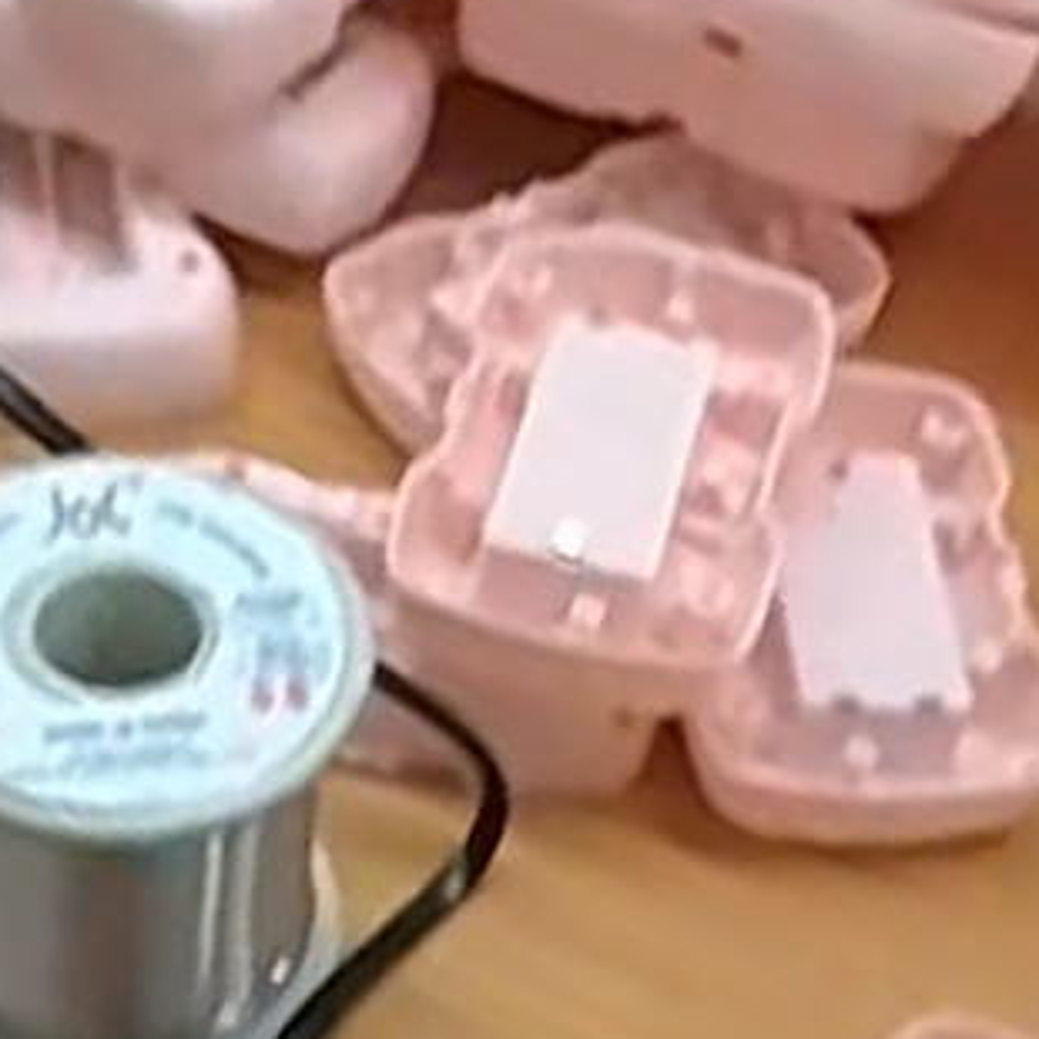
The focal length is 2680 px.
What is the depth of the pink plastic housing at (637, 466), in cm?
41.1
